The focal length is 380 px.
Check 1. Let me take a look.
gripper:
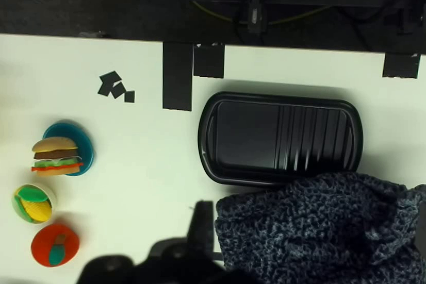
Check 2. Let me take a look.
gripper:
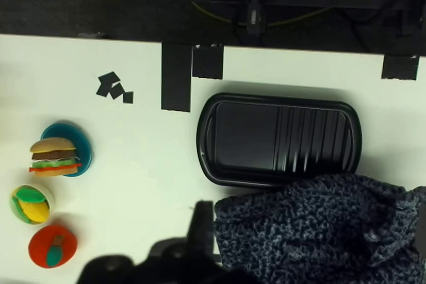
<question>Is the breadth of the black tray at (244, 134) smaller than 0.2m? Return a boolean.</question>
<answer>true</answer>
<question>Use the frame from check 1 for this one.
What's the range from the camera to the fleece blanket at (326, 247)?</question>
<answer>0.549m</answer>
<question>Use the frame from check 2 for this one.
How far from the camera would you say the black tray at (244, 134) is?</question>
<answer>0.623m</answer>
